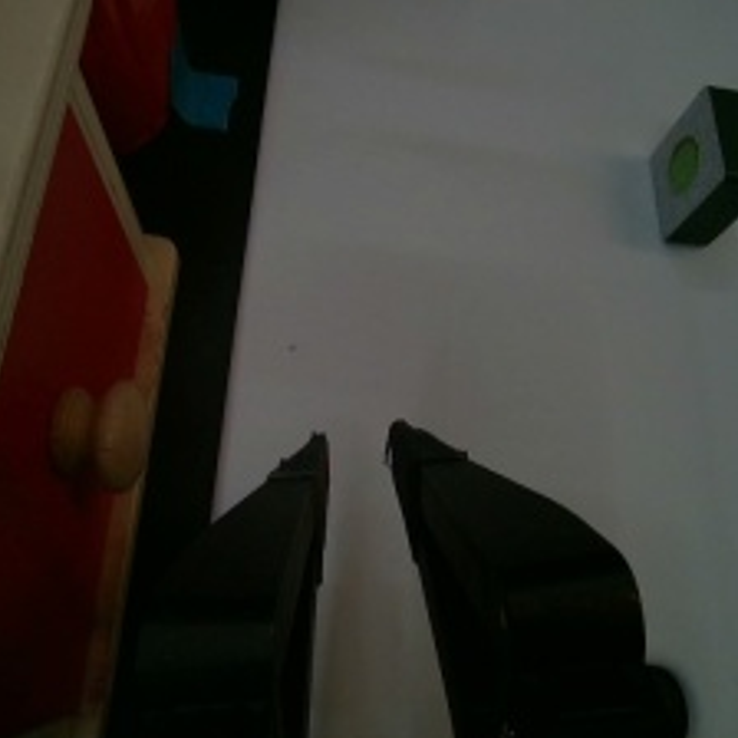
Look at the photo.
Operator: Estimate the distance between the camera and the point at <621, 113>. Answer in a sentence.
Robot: It's about 0.247 m away.
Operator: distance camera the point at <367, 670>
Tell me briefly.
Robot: Roughly 0.169 m from the viewpoint.
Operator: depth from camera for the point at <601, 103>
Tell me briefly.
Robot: 0.247 m or so.
